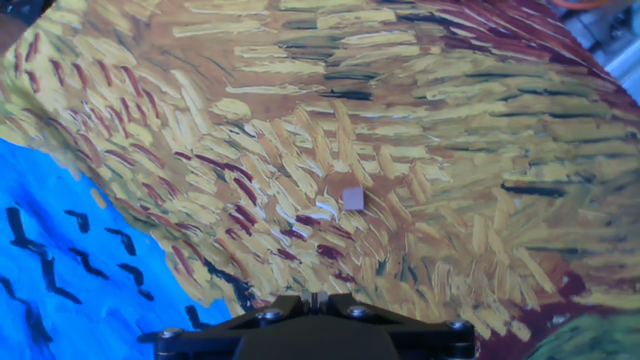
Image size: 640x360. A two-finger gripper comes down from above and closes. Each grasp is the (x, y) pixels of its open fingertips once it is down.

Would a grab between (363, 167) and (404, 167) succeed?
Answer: No

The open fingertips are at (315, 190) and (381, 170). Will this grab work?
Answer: No

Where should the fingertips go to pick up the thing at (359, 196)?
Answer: [[332, 197], [372, 197]]

